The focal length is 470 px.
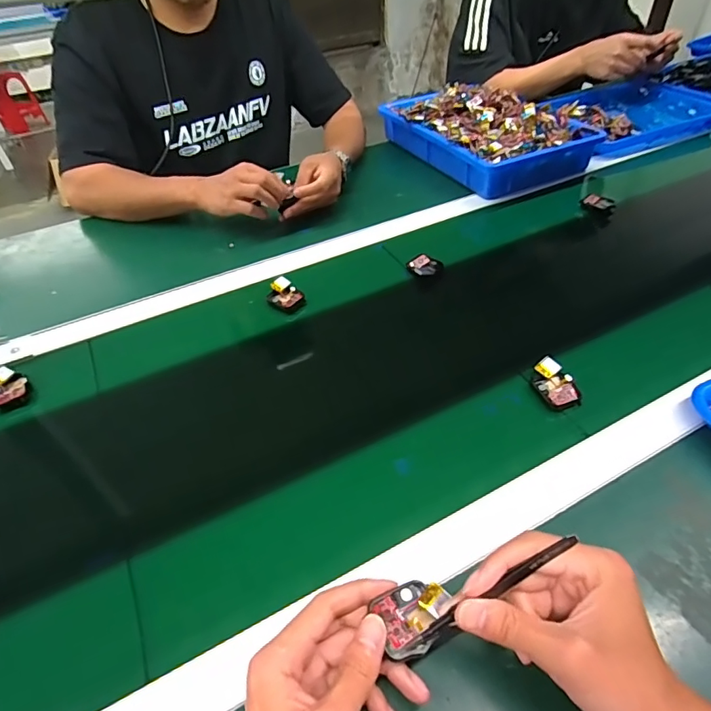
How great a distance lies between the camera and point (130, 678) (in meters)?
0.33

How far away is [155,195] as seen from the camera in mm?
723

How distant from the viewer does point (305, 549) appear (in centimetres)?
42.9

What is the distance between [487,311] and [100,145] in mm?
1105

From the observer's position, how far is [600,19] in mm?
1146

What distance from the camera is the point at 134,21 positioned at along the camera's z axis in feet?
2.48

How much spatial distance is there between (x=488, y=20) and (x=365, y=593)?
1.20 m

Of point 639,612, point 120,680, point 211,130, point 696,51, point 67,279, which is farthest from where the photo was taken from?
point 696,51

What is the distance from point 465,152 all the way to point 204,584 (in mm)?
699

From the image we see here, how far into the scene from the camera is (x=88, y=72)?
0.76m

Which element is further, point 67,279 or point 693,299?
point 67,279

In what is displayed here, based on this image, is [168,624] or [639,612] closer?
[639,612]

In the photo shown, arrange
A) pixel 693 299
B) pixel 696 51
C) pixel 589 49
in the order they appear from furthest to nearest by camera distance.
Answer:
pixel 696 51 → pixel 589 49 → pixel 693 299

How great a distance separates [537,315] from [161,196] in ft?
4.20

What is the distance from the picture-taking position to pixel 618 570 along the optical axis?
27.4cm

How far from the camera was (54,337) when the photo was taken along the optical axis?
22.96 inches

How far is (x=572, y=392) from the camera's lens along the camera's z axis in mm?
473

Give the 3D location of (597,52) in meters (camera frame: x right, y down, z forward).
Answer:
(0.486, -0.610, 0.953)

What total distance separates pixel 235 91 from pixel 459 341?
2.910ft

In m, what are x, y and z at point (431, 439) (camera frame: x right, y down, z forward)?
(0.076, 0.084, 0.473)

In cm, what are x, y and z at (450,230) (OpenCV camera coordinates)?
(15.0, -19.8, 75.1)

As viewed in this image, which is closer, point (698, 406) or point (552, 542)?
point (552, 542)

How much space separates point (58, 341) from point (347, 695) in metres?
0.53
